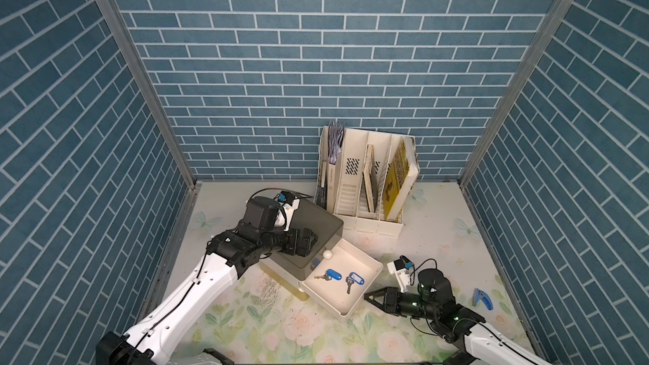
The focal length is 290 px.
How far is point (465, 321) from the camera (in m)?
0.61
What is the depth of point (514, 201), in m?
0.96
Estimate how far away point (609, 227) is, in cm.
64.8
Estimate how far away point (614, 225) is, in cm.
64.1
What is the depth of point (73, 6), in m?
0.67
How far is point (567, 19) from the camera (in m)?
0.77
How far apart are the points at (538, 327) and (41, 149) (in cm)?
135.2
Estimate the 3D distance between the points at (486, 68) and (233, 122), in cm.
86.6
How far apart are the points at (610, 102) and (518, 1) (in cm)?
35.7
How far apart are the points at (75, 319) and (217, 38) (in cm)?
81.6
